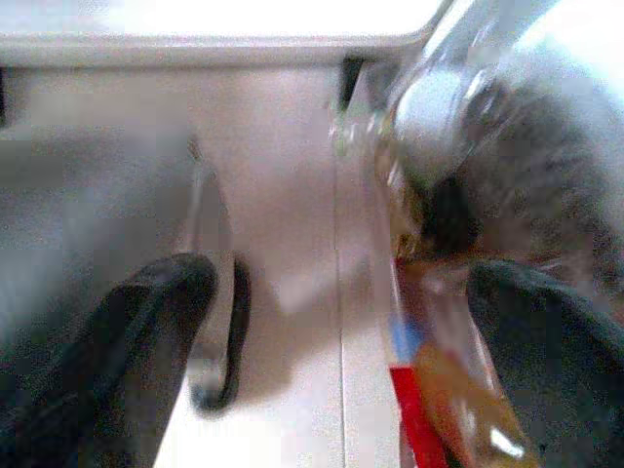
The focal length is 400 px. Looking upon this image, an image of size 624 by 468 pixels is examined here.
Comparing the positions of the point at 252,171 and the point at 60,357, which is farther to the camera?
the point at 252,171

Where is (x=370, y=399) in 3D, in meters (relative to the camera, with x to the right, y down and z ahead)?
(0.080, 0.234, 0.543)

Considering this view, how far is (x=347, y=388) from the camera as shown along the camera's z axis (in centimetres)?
54.0

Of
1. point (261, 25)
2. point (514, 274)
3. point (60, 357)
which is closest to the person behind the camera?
point (60, 357)

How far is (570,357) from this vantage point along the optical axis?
0.068 m

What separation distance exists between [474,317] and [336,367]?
477 mm

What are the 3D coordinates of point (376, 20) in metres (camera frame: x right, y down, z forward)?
(0.084, -0.270, 0.509)

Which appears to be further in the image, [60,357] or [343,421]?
[343,421]

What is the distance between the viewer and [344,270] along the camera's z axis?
572 mm

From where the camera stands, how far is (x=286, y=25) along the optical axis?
52.9 centimetres

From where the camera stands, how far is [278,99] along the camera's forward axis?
56.6 centimetres

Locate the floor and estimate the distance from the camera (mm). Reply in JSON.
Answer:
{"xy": [284, 195], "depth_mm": 570}

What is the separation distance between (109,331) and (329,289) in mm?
514

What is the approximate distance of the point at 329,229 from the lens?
57.6 cm

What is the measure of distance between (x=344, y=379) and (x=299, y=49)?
468mm

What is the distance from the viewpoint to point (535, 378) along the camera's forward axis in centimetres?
7.7

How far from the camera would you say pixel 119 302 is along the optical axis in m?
0.071

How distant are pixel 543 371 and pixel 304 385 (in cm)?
50.5
